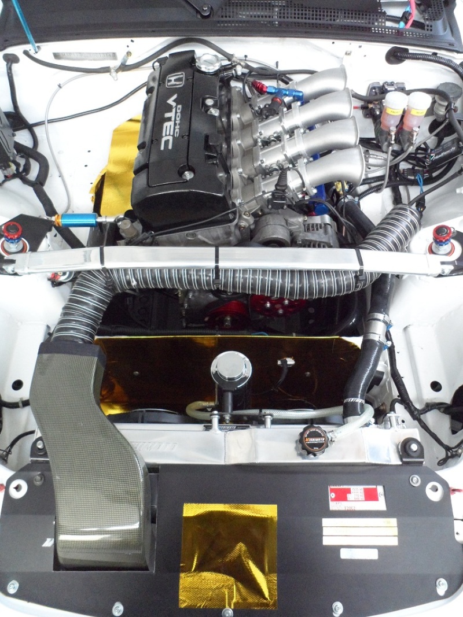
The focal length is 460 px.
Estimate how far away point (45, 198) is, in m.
1.028
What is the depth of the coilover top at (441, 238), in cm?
100.0
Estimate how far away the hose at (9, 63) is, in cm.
111.0
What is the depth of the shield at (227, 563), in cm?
77.2
